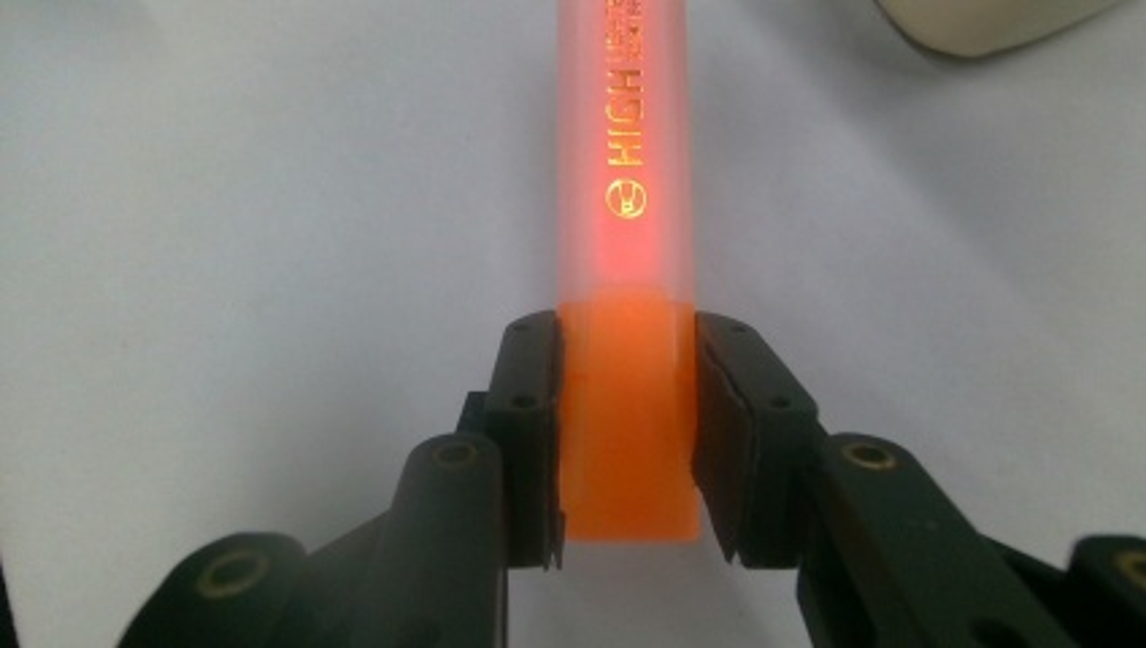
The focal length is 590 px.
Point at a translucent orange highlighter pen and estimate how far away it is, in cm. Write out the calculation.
Position in the image: (623, 166)
Opposite edges: (560, 271), (690, 268)
Apparent size = √((690 - 560)² + (271 - 268)²) = 130 px
True size ≈ 1.9 cm
Depth = focal length · true size / apparent size = 590 · 1.9 / 130 = 8.6 cm
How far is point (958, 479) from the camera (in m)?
0.125
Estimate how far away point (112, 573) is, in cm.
13.4
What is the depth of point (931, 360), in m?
0.133
